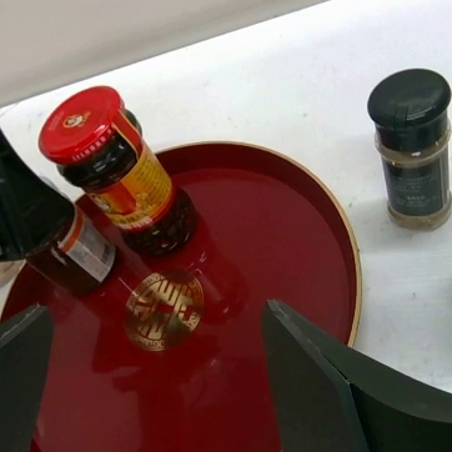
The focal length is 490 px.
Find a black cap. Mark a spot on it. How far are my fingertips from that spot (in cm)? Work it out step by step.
Where the fingertips would meet: at (155, 314), depth ≈ 14.9 cm
Black cap: at (407, 105), depth ≈ 25.9 cm
Ahead = object depth - fingertip depth = 25.9 - 14.9 = 11.0 cm
Right of the fingertips ≈ 13.0 cm
Down from the fingertips ≈ -9.6 cm
Total distance = √(ahead² + right² + down²) = √(11.0² + 13.0² + (-9.6)²) = 19.5 cm
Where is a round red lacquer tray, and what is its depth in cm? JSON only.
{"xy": [157, 427], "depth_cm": 33.2}
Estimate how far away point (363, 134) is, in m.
0.394
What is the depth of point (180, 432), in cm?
32.4
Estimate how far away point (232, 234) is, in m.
0.395
